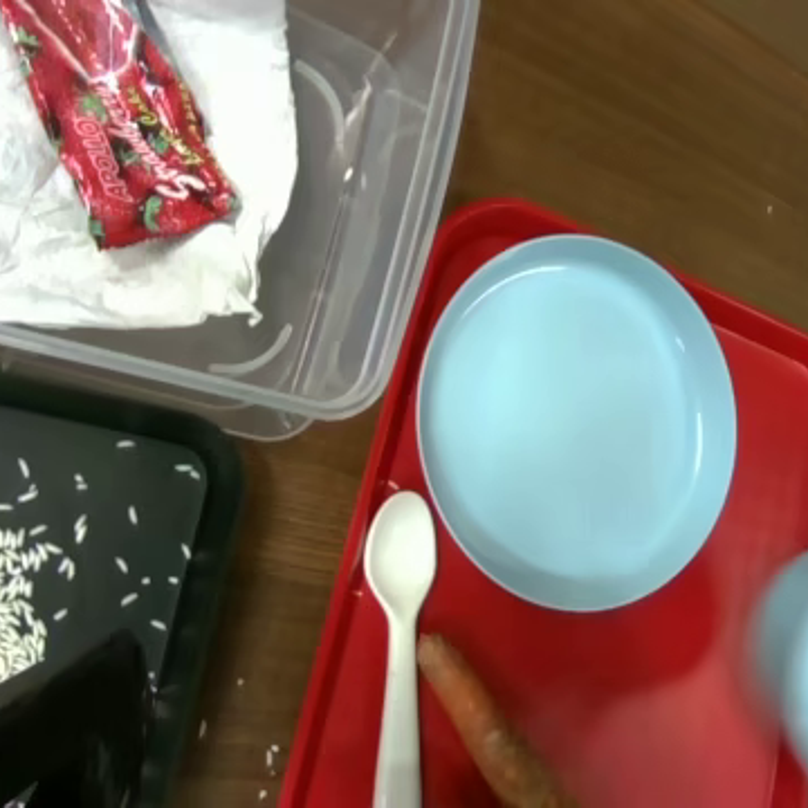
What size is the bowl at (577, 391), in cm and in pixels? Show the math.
Physical size: about 18.6 cm
Edges: (575, 236), (575, 611)
Size in the image = 611 - 236 = 375 px
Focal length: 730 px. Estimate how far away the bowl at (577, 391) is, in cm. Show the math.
Distance from the camera = focal length * physical size / size in the image = 730 * 18.6 / 375 = 36.2 cm
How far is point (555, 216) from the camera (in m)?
0.370
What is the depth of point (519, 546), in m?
0.357
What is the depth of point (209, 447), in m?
0.298
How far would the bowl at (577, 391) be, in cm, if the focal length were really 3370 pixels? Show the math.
Distance from the camera = focal length * physical size / size in the image = 3370 * 18.6 / 375 = 167.2 cm
